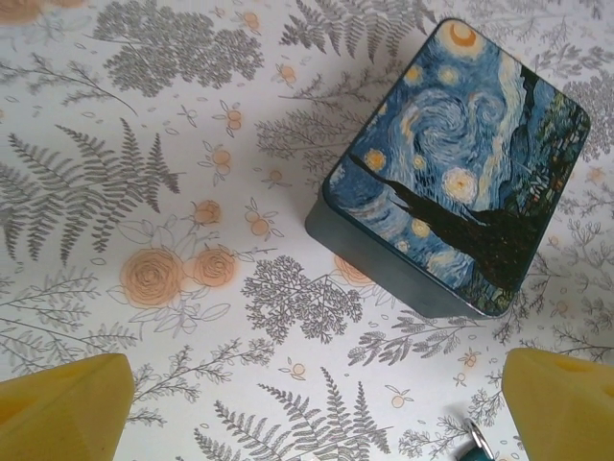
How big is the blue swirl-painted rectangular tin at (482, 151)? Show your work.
Real size ≈ 18.1 cm
Opposite edges: (385, 287), (537, 76)
Apparent size = √((537 - 385)² + (287 - 76)²) = 260 px
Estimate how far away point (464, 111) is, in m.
0.239
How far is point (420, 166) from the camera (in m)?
0.222
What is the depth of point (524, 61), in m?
0.363
